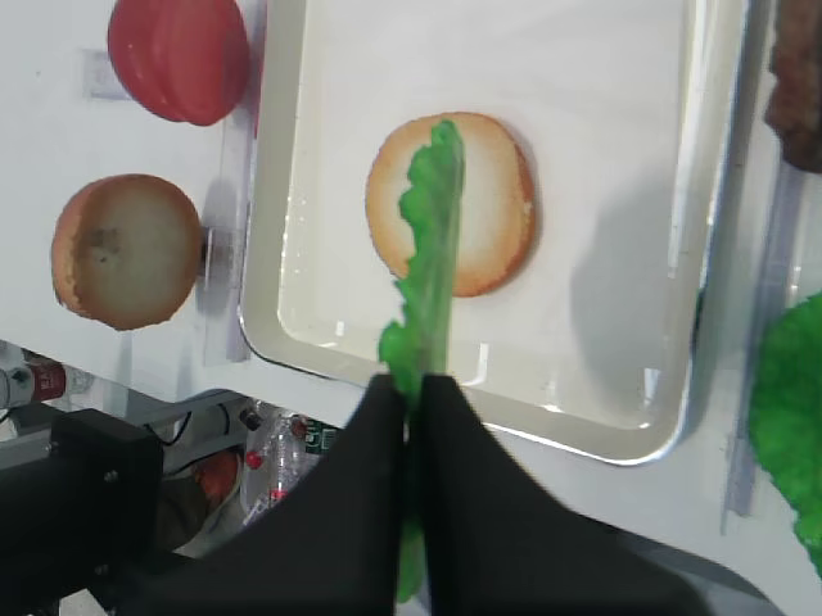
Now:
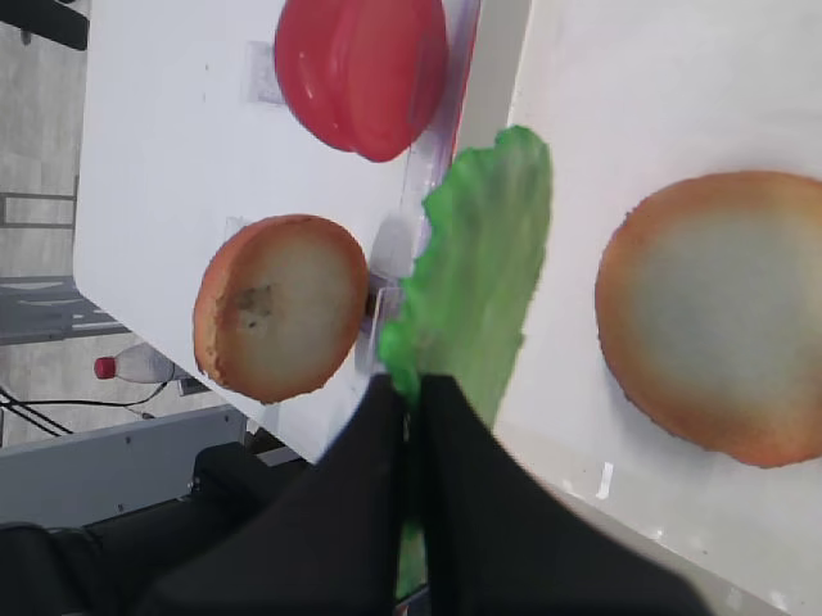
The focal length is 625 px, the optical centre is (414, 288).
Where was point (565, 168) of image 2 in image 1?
[341, 127]
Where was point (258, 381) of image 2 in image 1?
[112, 308]
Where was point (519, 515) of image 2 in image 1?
on the gripper
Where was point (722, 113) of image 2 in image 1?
[431, 80]
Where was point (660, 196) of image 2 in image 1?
[397, 134]
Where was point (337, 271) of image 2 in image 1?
[173, 221]
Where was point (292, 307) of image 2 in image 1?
[136, 248]
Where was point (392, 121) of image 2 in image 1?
[207, 94]
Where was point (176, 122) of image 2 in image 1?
[9, 125]
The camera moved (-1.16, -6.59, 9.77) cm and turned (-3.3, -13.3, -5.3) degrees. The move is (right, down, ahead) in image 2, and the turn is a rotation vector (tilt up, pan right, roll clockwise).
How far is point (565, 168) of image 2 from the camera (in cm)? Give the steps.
Match in image 1: (341, 127)
Lens distortion: small
Corrected for the turn = (341, 127) rotated by (3.3, 13.3, 5.3) degrees = (504, 88)
Parallax in y = 88 − 168 = -80 px
Pixels from centre = 88 − 288 = -200 px
Depth = (focal length × move down − pixels from centre × move ahead) / parallax = (625 × (-6.59) − (-200) × 9.77) / (-80) = (-4118.75 − (-1954)) / (-80) = -2164.75 / (-80) = 27.1 cm
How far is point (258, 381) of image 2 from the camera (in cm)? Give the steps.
Match in image 1: (112, 308)
Lens distortion: small
Corrected for the turn = (112, 308) rotated by (3.3, 13.3, 5.3) degrees = (276, 252)
Parallax in y = 252 − 381 = -129 px
Pixels from centre = 252 − 288 = -36 px
Depth = (focal length × move down − pixels from centre × move ahead) / parallax = (625 × (-6.59) − (-36) × 9.77) / (-129) = (-4118.75 − (-351.72)) / (-129) = -3767.03 / (-129) = 29.2 cm
